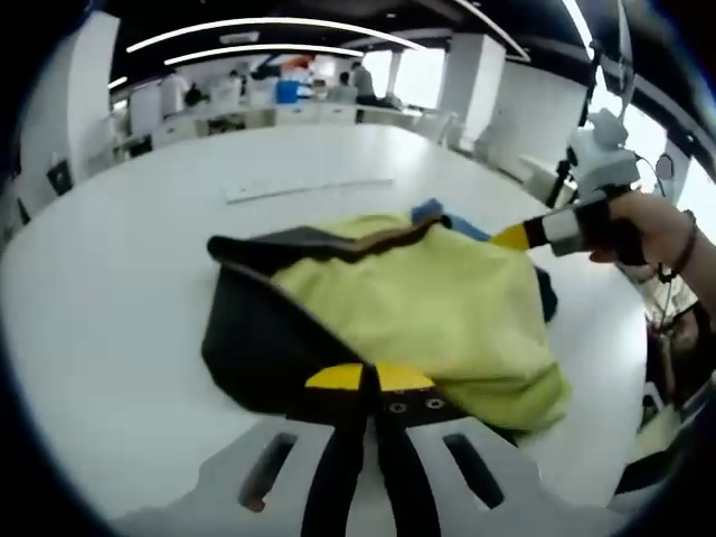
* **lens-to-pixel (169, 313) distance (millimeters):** 145
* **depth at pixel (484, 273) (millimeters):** 159
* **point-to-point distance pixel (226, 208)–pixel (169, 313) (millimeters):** 174
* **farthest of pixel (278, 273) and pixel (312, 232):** pixel (312, 232)
